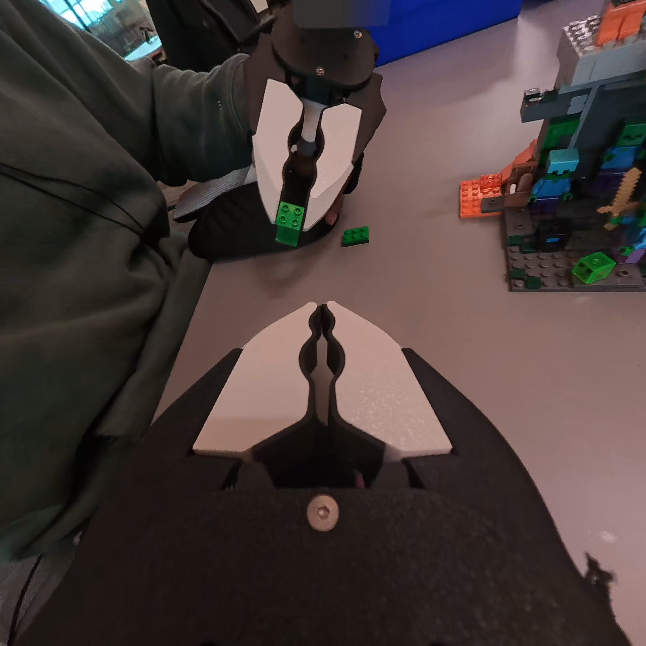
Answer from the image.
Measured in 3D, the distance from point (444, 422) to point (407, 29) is 621 mm.
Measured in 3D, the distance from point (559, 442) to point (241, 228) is 318 mm.
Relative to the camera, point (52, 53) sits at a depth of 253 mm.
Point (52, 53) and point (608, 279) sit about 491 mm from each other.
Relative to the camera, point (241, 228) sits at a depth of 305 mm.
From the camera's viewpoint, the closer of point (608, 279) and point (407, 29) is point (608, 279).
